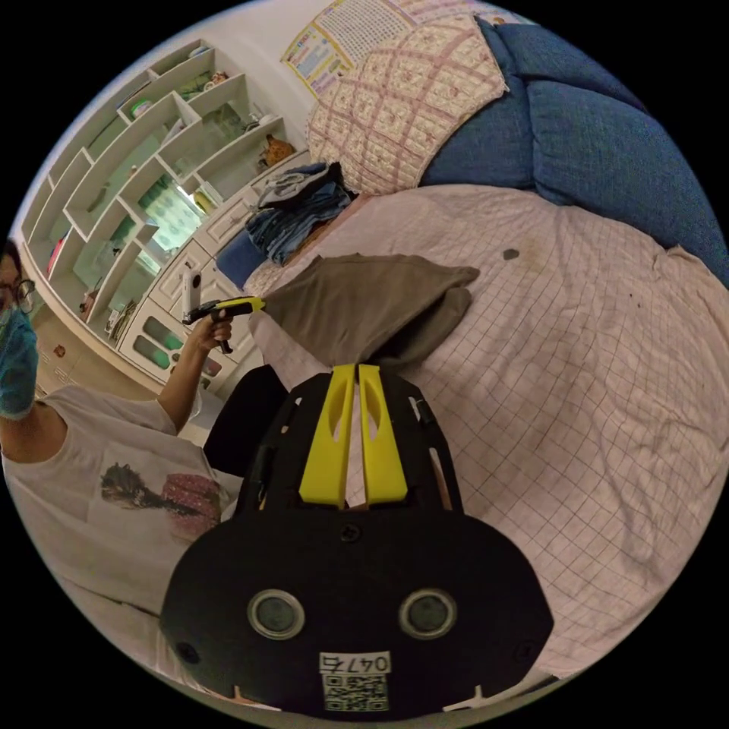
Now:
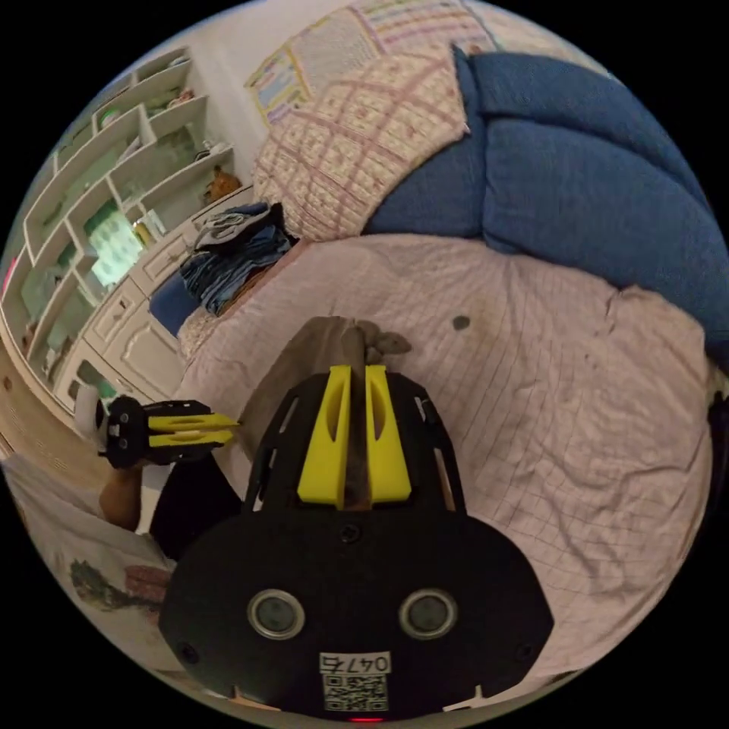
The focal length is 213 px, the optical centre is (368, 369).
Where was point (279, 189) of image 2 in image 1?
[335, 149]
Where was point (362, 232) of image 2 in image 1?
[420, 184]
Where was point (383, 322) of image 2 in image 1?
[438, 254]
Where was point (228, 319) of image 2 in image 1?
[293, 265]
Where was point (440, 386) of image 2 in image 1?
[488, 302]
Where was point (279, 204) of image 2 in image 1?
[337, 163]
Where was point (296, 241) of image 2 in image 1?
[356, 196]
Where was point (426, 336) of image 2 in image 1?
[477, 264]
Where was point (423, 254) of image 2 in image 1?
[478, 200]
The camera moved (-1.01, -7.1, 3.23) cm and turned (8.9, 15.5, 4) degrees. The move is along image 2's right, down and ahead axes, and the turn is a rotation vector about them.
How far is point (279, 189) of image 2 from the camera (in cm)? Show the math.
Match in image 1: (335, 149)
Lens distortion: too large to triangulate
Estimated depth ~ 59.5 cm
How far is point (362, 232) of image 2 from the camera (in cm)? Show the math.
Match in image 1: (420, 184)
Lens distortion: too large to triangulate
Estimated depth ~ 54.1 cm
